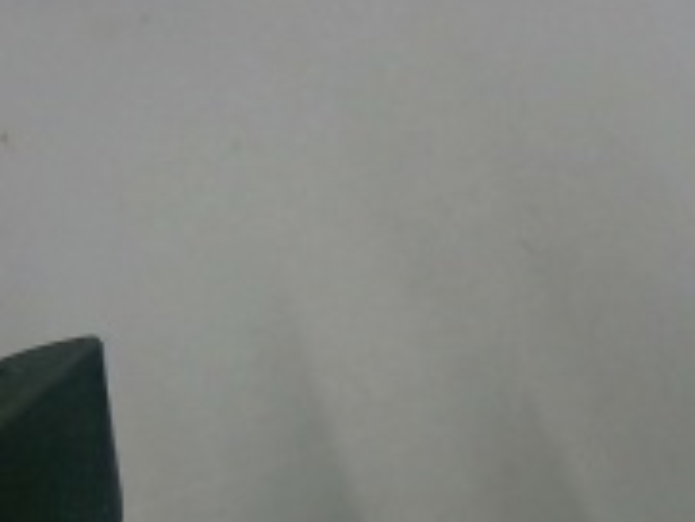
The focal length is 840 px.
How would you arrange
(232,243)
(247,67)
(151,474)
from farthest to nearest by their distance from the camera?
(247,67), (232,243), (151,474)

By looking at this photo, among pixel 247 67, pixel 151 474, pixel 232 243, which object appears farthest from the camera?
pixel 247 67

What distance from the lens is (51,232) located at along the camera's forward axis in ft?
0.57

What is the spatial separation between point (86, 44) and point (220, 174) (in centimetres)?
4.9

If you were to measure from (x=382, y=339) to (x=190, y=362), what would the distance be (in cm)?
3.6

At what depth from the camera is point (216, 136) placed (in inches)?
7.19

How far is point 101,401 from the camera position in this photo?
0.09m

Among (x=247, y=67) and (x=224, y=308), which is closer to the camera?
(x=224, y=308)

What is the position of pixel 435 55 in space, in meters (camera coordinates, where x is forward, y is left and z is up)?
(0.190, -0.020, 0.046)

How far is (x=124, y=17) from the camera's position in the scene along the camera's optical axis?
201mm

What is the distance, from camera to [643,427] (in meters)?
0.14

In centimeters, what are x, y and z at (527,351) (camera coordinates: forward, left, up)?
(15.4, -3.4, -1.7)

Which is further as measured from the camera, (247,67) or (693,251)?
(247,67)

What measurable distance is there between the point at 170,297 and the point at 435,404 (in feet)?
0.18

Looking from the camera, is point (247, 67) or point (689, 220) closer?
point (689, 220)

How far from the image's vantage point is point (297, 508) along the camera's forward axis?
14.3cm

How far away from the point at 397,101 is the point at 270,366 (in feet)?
0.22

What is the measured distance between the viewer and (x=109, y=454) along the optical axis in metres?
0.09

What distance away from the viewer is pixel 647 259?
0.16m

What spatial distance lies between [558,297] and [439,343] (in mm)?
25

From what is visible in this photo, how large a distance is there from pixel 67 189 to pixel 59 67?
3.3 centimetres

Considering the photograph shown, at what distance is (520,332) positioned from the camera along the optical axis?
0.510 feet

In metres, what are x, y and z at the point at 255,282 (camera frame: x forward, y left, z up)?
(0.165, 0.017, -0.004)
